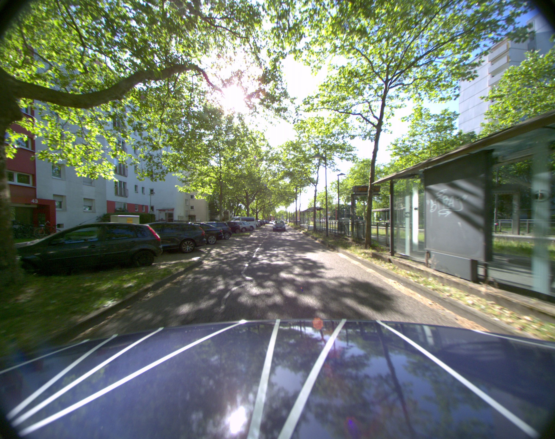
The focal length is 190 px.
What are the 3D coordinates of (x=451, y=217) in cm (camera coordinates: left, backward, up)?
(-336, -377, 8)

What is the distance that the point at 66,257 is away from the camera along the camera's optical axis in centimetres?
509

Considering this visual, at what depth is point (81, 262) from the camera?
5255 millimetres

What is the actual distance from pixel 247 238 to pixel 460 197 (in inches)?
633

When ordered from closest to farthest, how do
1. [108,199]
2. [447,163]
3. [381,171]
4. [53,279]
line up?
[447,163]
[53,279]
[108,199]
[381,171]

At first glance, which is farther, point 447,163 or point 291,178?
point 291,178

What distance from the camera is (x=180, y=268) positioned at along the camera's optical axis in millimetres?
6512

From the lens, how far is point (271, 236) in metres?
19.9

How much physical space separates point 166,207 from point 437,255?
34854 millimetres

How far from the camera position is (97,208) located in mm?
21137

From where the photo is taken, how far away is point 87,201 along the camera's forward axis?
20210 mm

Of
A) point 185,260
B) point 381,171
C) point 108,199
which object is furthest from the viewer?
point 381,171

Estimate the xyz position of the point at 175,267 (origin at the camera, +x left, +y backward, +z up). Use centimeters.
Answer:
(349, -662, -156)

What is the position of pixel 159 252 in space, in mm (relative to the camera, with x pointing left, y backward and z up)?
(4066, -6656, -1044)

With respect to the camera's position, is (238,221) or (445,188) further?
(238,221)

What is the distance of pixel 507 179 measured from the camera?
22885 mm

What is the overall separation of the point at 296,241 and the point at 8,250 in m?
12.7

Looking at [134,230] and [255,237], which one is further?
[255,237]

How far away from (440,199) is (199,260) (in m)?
8.11

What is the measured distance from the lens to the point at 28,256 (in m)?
4.68

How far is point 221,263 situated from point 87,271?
3858 millimetres

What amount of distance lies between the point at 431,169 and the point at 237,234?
17.8 meters

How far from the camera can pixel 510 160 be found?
13.5 feet
